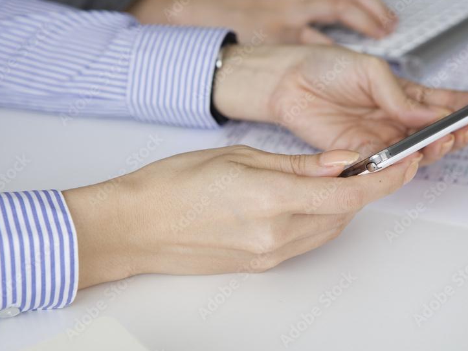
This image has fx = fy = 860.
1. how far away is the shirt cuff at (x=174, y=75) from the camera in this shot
The camera's distance to the shirt cuff at (x=174, y=75) comes out to 0.660 metres.
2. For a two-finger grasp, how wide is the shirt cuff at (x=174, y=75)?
The shirt cuff at (x=174, y=75) is approximately 0.076 metres in width.
